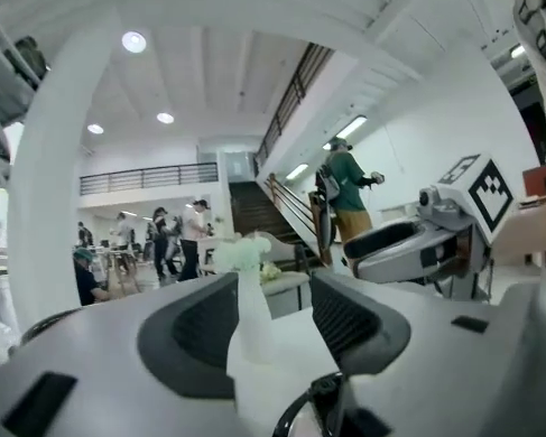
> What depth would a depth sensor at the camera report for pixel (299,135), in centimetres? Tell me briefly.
Looks like 300 cm.
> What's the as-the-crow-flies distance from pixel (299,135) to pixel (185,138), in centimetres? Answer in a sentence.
I'd say 506 cm.
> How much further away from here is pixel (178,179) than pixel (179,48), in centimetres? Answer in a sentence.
It's 294 cm farther away.
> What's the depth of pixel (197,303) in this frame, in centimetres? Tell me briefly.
Close to 7 cm.
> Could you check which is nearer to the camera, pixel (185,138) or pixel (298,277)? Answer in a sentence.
I'd say pixel (298,277).
